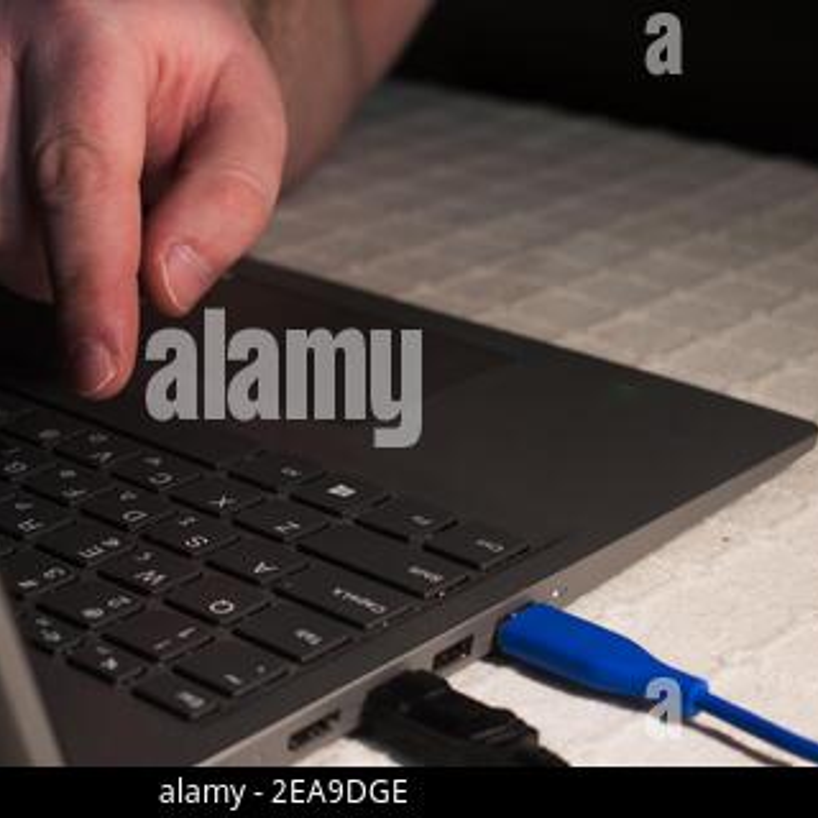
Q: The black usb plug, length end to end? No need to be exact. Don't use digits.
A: Forty-four millimetres.
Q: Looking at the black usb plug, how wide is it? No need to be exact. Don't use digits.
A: Sixteen millimetres.
